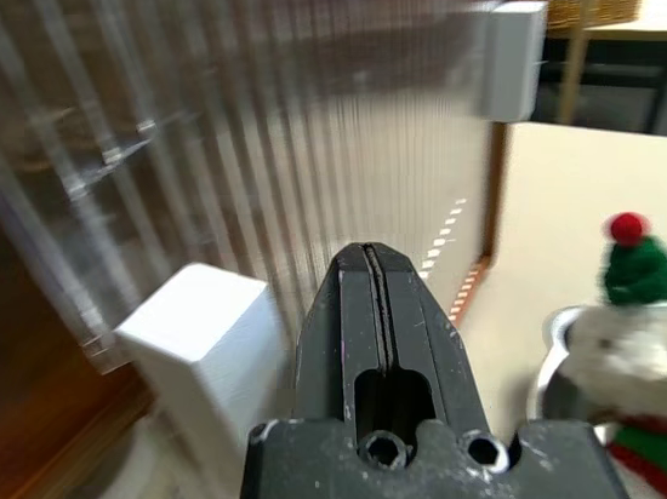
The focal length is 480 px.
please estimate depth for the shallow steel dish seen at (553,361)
10.2 inches.
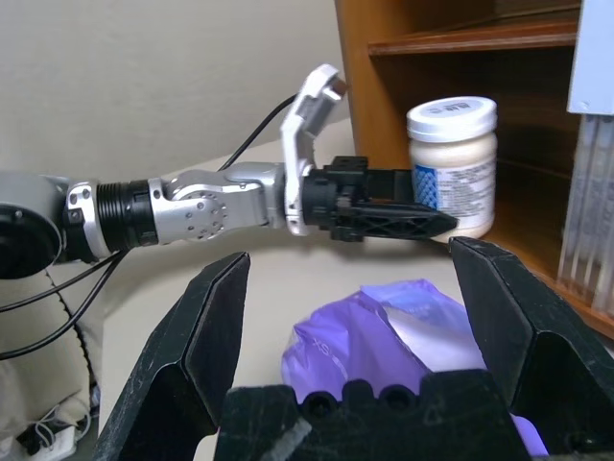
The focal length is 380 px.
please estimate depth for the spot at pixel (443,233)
10.3 inches.
